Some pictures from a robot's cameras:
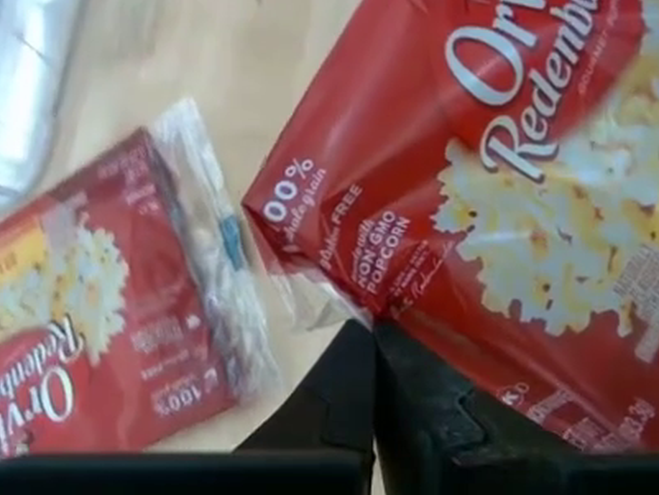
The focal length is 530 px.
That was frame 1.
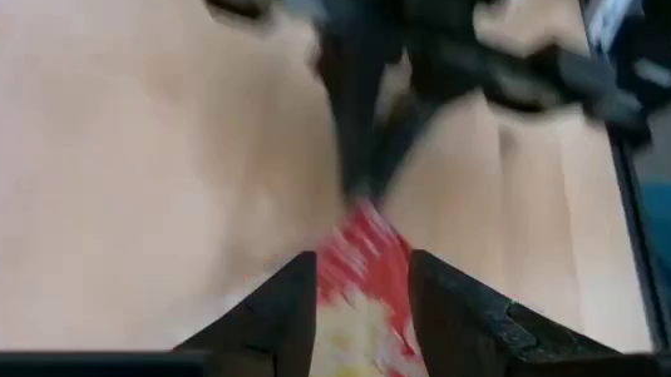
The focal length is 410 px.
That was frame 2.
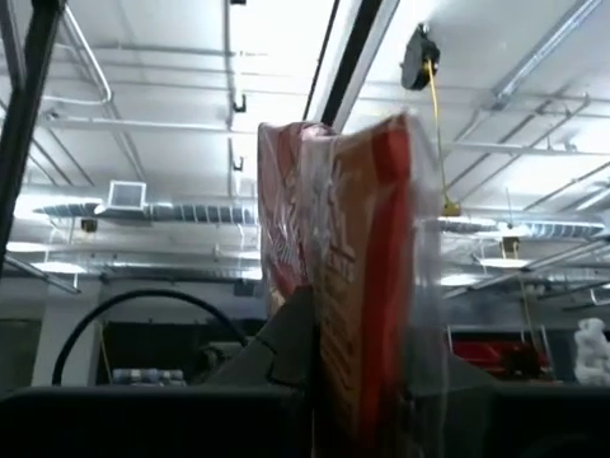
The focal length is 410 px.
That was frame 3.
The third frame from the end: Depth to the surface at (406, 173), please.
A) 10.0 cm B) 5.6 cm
A)
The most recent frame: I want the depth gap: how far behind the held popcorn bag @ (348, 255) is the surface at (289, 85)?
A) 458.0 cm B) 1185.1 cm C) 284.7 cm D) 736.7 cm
C)
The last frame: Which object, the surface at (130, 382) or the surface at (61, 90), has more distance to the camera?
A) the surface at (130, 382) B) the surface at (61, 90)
B)
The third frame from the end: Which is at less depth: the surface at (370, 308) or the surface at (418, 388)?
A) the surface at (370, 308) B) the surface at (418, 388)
B)
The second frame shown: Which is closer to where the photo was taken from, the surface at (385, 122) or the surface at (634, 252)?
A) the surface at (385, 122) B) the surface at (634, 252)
A)
